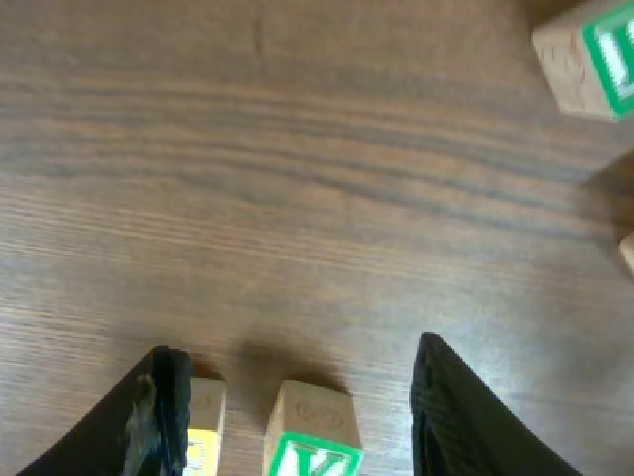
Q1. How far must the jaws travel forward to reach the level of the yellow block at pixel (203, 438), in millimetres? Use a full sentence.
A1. The yellow block at pixel (203, 438) lies ahead of the gripper tips, along the gripper axis, by 51 mm.

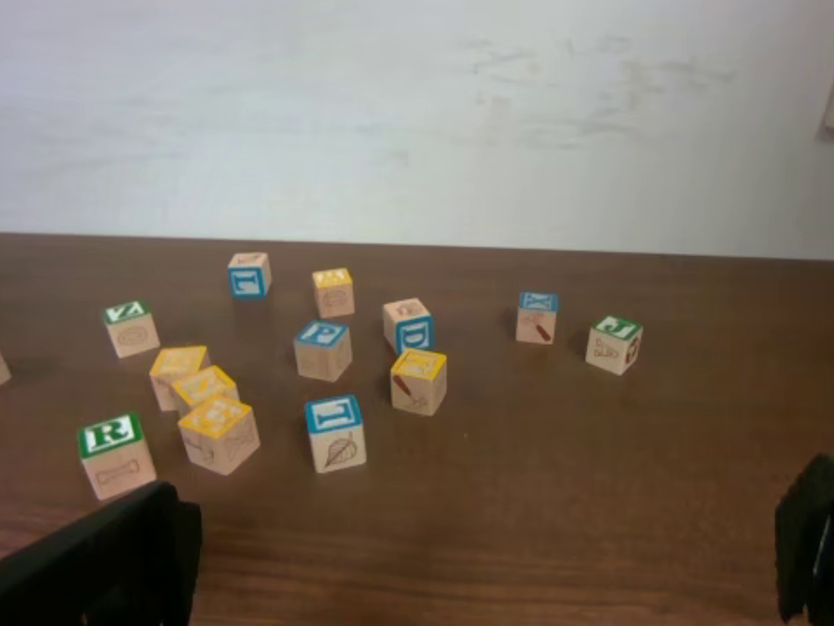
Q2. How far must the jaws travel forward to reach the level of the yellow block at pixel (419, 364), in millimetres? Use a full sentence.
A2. The yellow block at pixel (419, 364) lies ahead of the gripper tips, along the gripper axis, by 254 mm.

